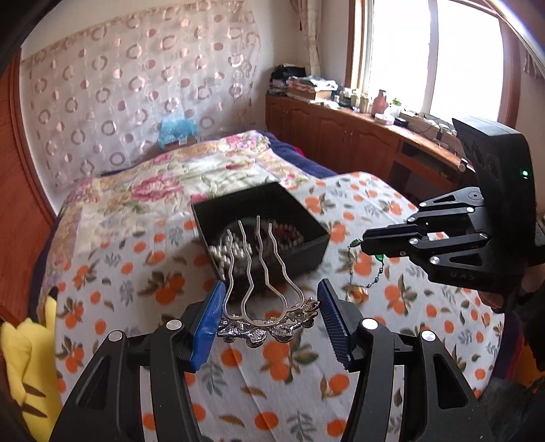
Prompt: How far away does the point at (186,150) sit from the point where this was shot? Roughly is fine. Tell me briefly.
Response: The camera is 1.20 metres from the point at (186,150).

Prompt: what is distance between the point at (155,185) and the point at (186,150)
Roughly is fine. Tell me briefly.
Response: ~0.39 metres

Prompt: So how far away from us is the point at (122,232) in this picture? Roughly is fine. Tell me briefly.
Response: Depth: 0.67 metres.

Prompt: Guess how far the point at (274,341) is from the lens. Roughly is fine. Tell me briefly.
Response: Estimated at 0.19 metres.

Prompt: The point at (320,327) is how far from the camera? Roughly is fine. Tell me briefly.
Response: Estimated at 0.21 metres.

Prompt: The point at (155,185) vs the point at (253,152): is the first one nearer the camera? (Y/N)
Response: Y

